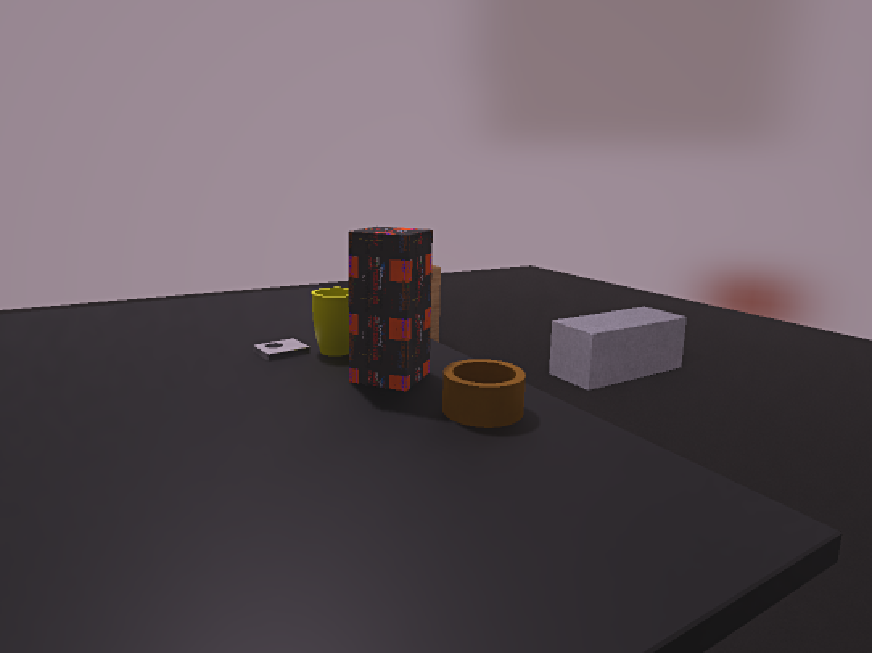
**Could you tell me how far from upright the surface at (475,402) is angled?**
~0°

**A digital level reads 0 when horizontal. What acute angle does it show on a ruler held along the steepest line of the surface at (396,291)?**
~90°

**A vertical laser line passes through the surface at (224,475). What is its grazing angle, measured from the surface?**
~90°

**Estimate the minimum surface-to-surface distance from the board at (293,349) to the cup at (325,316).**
~0.5 inches

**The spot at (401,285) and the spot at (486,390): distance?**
~6.9 inches

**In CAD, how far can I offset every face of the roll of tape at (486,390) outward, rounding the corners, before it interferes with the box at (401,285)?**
~2.4 inches

